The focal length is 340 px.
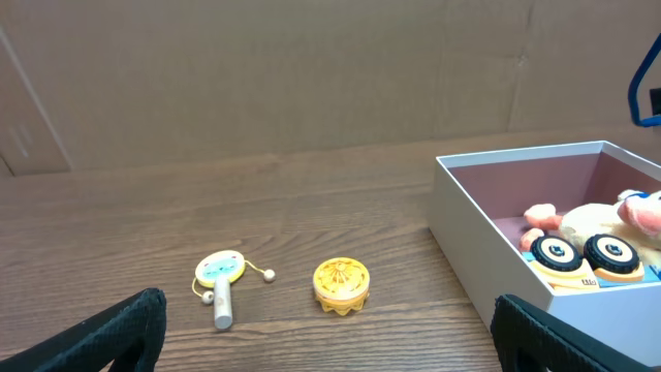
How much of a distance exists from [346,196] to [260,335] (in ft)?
0.765

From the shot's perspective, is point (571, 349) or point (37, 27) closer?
point (571, 349)

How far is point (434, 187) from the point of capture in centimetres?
36.7

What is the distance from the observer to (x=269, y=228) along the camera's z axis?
41.7 cm

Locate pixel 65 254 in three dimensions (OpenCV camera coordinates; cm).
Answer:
(-31.9, 8.1, 39.9)

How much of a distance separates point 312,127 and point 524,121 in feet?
1.304

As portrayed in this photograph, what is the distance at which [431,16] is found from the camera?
0.525 m

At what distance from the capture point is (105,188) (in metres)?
0.541

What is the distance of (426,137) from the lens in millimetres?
627

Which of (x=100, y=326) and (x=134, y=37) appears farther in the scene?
(x=134, y=37)

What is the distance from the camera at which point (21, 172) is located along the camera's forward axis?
60.7 cm

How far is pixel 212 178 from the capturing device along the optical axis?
1.798ft

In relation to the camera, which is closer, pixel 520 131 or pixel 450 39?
pixel 450 39

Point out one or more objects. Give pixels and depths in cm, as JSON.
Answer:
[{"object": "drum", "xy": [219, 273], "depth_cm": 33.7}, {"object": "yellow toy", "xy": [341, 284], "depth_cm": 29.9}]

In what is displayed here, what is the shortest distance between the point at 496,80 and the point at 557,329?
0.606 m

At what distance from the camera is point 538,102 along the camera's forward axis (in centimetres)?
61.0

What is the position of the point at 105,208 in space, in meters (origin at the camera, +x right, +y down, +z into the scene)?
(-0.331, 0.031, 0.488)

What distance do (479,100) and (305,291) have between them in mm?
477
